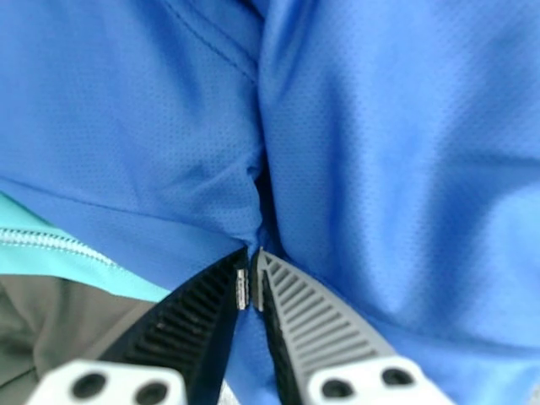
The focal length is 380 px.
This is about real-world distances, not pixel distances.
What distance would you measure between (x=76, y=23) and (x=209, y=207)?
0.230 ft

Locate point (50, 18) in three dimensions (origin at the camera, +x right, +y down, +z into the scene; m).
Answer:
(-0.066, -0.056, 0.119)

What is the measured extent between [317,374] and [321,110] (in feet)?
0.225

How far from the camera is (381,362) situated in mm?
78

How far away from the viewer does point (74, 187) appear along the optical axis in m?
0.132

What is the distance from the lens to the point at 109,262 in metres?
0.146

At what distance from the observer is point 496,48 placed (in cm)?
10.4

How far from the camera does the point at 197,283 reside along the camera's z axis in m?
0.108

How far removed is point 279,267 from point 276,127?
0.042m

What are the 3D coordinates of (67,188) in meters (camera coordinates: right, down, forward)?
(-0.067, -0.004, 0.132)

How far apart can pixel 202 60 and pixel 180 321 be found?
0.077 metres

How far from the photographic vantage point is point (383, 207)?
0.381 ft

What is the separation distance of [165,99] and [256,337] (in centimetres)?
8.5

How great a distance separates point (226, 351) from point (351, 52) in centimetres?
8.8

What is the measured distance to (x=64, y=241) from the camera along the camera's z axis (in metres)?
0.144

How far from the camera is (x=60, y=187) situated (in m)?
0.132

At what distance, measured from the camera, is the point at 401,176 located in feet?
0.382

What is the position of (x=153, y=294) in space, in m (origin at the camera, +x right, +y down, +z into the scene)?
(-0.042, 0.037, 0.149)
